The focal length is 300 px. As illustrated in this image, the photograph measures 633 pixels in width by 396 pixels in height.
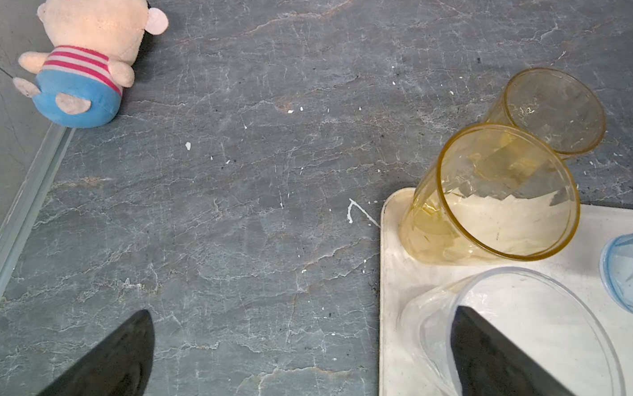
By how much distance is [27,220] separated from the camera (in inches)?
12.84

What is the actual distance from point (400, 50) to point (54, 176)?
455 millimetres

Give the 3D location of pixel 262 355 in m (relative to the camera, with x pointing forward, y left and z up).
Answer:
(0.293, 0.051, -0.133)

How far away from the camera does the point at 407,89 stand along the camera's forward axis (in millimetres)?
374

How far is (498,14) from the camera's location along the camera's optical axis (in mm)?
410

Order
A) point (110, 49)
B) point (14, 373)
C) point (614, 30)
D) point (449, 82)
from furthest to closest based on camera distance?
point (614, 30)
point (449, 82)
point (110, 49)
point (14, 373)

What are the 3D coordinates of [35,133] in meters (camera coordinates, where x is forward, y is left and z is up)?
(0.389, 0.387, 0.083)

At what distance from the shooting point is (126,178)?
1.111 feet

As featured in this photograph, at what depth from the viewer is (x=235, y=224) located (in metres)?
0.325

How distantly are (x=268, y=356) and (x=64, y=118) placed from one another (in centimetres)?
31.7

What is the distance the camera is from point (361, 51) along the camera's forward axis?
390 mm

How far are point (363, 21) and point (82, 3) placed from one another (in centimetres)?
34.5

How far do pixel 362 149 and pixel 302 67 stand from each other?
134mm

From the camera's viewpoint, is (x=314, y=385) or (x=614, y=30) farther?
(x=614, y=30)

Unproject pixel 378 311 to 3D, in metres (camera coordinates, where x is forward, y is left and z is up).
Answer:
(0.305, -0.059, -0.099)

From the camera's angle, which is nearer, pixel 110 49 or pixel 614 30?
pixel 110 49

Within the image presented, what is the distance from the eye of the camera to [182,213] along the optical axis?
32.8 cm

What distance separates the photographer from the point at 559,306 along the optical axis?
179mm

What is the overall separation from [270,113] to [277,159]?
0.059 m

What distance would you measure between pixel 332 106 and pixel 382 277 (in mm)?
194

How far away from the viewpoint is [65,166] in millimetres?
342

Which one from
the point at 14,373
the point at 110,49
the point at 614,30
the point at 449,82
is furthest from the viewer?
the point at 614,30

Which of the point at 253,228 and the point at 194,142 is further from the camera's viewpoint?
the point at 194,142
